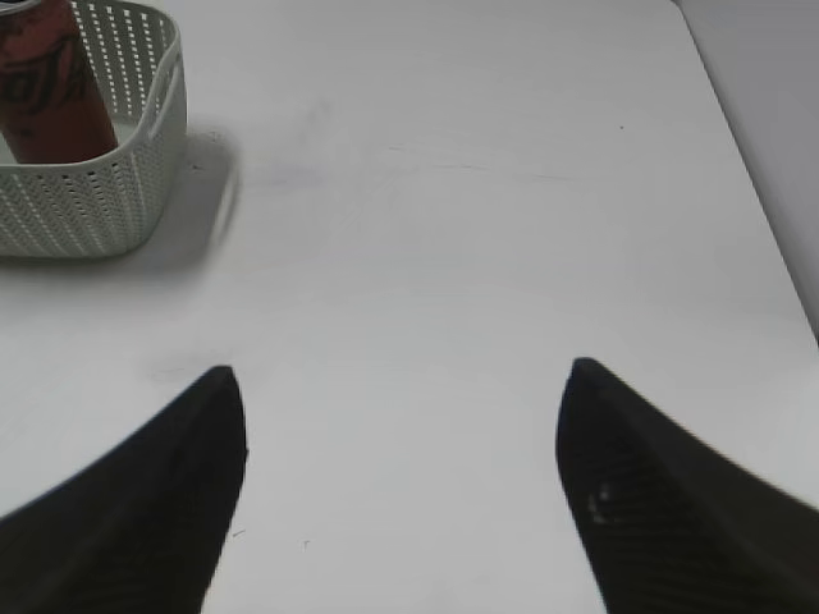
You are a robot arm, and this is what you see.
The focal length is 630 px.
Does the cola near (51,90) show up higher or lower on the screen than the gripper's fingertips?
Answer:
higher
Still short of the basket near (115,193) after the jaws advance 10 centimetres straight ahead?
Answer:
yes
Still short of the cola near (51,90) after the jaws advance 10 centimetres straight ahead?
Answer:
yes
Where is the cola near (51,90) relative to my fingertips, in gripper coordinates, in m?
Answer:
left 0.175 metres, up 0.030 metres, forward 0.237 metres
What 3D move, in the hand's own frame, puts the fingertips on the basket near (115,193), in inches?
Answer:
left 5.8 inches, down 0.8 inches, forward 8.8 inches
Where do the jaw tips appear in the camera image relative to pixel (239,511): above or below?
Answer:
above
